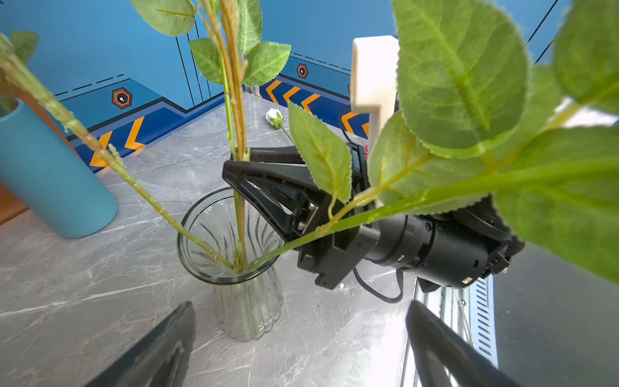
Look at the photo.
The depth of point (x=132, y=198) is 18 inches.
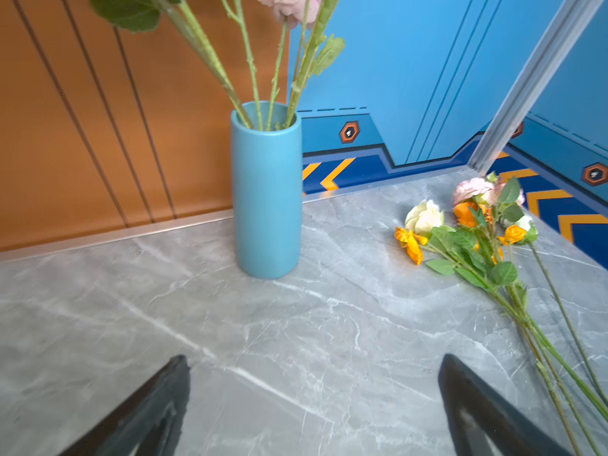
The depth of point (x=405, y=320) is 14 inches.
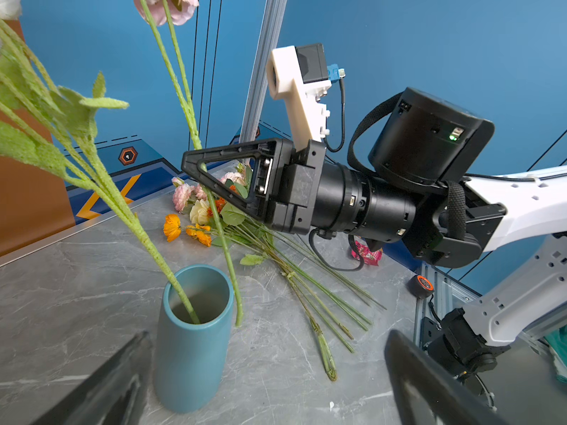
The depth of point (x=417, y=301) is 26 inches.
